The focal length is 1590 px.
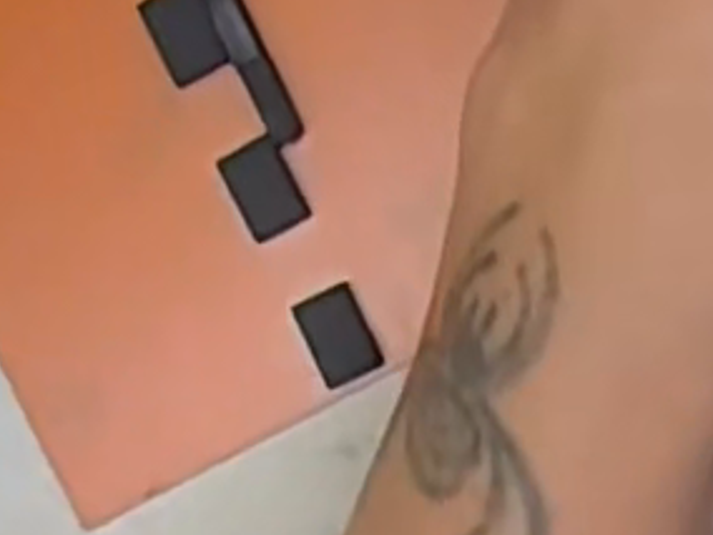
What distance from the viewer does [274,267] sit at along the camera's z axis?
26.2 centimetres

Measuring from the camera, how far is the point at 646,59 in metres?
0.191

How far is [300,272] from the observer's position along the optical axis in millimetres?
262

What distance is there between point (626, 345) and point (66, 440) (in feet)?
0.379

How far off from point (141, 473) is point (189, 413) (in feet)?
0.045

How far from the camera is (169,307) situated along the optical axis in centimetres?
26.4

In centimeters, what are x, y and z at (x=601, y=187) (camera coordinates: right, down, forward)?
(3.0, -1.0, 19.3)

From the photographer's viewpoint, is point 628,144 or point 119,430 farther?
point 119,430

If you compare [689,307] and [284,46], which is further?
[284,46]

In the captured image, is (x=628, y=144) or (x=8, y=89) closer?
(x=628, y=144)

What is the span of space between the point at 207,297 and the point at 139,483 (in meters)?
0.035

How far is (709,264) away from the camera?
7.42 inches

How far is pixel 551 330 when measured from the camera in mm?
195

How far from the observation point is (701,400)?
193mm

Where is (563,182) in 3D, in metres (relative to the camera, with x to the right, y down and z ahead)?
(0.026, -0.010, 0.196)

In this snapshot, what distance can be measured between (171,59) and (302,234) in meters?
0.036

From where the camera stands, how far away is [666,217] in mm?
189

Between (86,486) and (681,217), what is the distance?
125 millimetres

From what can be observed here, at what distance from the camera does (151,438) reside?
26.7 centimetres

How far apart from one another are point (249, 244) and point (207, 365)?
0.021 m

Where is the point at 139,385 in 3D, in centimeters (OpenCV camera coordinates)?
(-3.7, 2.0, 26.7)
